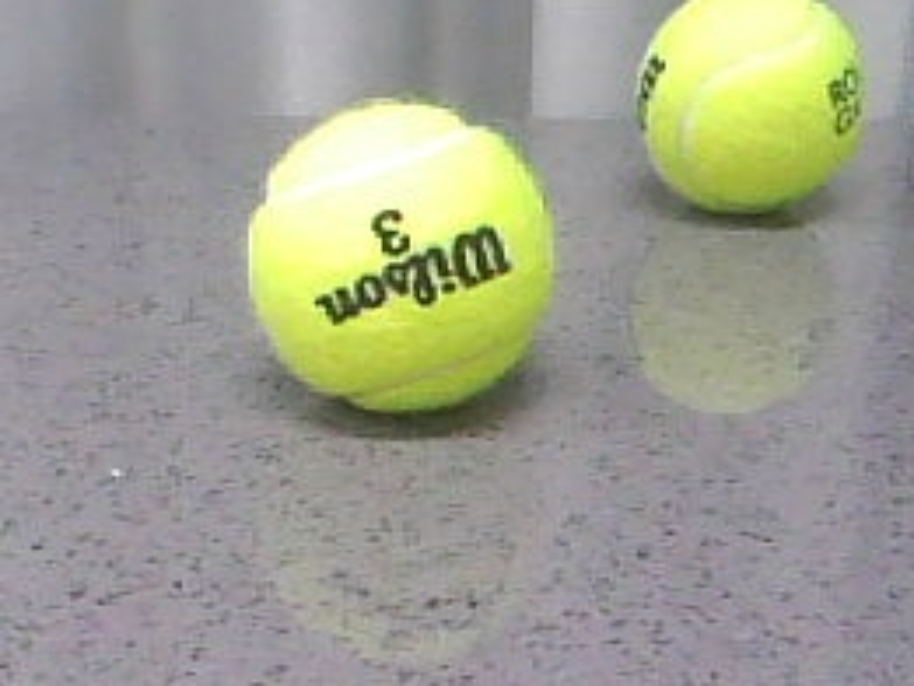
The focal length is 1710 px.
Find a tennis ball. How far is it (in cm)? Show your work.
Position in the image: (404, 232)
Edges: (400, 103), (400, 411)
Span in the image = 411 - 103 = 308 px
Actual span ≈ 6.7 cm
Distance from the camera = focal length · actual span / span in the image = 1710 · 6.7 / 308 = 37.2 cm
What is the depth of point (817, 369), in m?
0.41
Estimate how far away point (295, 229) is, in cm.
36.8
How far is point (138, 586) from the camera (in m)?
0.32
